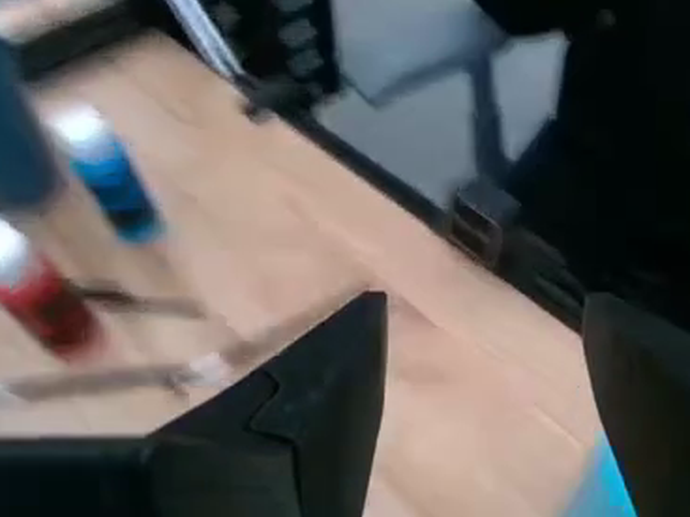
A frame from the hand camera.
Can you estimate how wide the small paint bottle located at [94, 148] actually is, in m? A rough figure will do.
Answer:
Looks like 0.03 m.
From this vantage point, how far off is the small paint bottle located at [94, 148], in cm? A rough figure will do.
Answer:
Around 38 cm.
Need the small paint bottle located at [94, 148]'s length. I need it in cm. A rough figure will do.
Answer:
It's 11 cm long.
